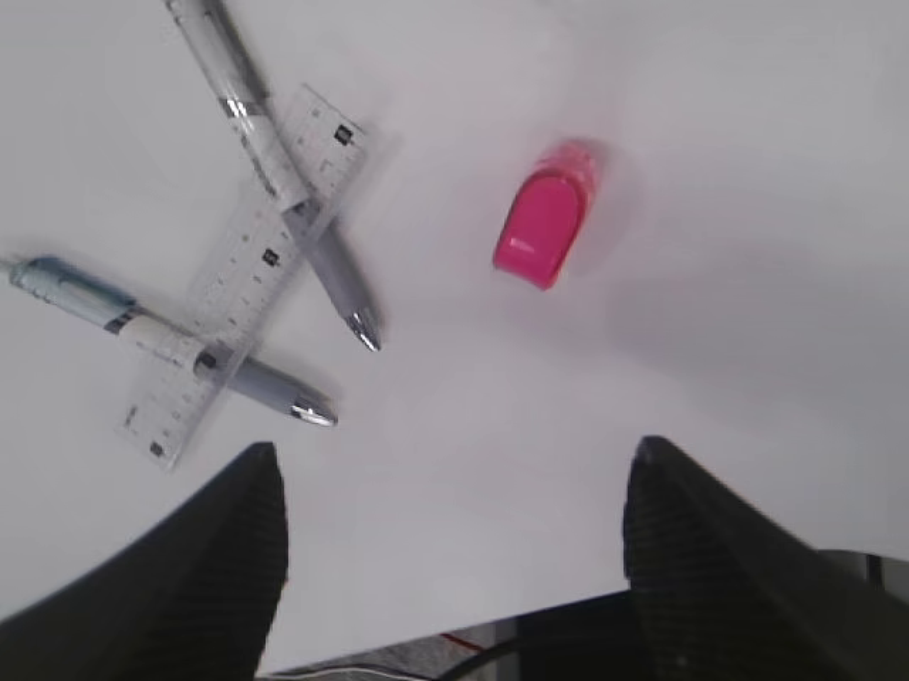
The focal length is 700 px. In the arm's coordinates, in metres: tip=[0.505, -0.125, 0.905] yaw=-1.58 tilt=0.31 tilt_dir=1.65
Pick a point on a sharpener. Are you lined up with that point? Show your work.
Sharpener: pixel (543, 231)
Spot straight below the gripper: (535, 282)
Error right in the picture ≈ 0.002 m
Error up in the picture ≈ 0.015 m
Picture right, in the arm's axes = (cos(yaw), sin(yaw)) = (cos(-1.58), sin(-1.58)) = (-0.009, -1.000)
Picture up, in the arm's axes = (-sin(yaw), cos(yaw)) = (1.000, -0.009)
Move = error right · picture right + error up · picture up = 0.002 · (-0.009, -1.000) + 0.015 · (1.000, -0.009) = (0.015, -0.002) m
New position = tip + move = (0.505, -0.125) + (0.015, -0.002) = (0.520, -0.127) m
Distance to move = √(0.015² + (-0.002)²) = 0.015 m
Lined up (within 0.02 m)? 0.015 < 0.02, so yes
